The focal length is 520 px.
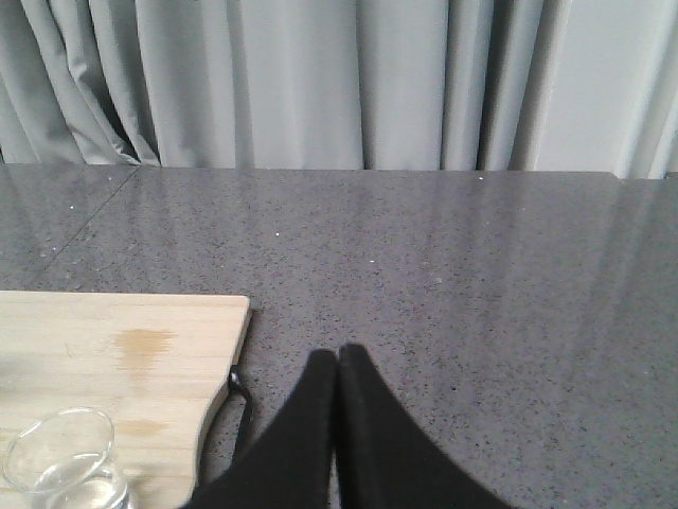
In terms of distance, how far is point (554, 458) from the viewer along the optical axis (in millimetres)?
334

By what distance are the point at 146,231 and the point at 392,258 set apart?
27.6 centimetres

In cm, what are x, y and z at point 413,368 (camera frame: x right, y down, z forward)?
(5.4, 9.7, 40.1)

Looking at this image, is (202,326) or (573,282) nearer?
(202,326)

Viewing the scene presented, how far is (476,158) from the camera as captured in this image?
754 millimetres

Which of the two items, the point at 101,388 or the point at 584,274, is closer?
the point at 101,388

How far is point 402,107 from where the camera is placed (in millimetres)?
703

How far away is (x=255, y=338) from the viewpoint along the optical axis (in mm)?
430

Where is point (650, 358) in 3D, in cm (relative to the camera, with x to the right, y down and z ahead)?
(24.3, 9.1, 41.3)

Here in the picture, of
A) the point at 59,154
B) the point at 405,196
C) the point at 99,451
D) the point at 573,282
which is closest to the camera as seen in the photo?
the point at 99,451

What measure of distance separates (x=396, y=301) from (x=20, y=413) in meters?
0.297

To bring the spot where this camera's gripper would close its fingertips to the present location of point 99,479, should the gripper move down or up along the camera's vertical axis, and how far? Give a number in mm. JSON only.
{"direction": "down", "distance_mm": 102}

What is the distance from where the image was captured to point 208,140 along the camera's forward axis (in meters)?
0.748

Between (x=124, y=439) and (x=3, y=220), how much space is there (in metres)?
0.405

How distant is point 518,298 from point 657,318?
0.116 m

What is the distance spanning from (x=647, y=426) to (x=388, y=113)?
0.488 m

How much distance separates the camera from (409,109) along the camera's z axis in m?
0.703

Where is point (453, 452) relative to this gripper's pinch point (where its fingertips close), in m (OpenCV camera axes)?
(0.071, 0.103, 0.219)

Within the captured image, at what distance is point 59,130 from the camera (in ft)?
2.407

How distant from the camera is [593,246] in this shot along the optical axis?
563 millimetres

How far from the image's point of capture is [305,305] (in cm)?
46.8

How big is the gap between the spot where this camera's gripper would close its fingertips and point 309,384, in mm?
24

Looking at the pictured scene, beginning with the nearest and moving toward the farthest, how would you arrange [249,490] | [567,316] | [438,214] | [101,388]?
[249,490] < [101,388] < [567,316] < [438,214]

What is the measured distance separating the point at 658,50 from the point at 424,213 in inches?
13.81

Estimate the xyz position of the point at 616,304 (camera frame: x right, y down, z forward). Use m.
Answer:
(0.247, 0.056, 0.473)

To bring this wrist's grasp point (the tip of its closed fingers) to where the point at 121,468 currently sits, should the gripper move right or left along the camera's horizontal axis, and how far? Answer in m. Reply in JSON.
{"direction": "left", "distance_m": 0.130}

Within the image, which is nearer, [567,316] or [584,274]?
[567,316]
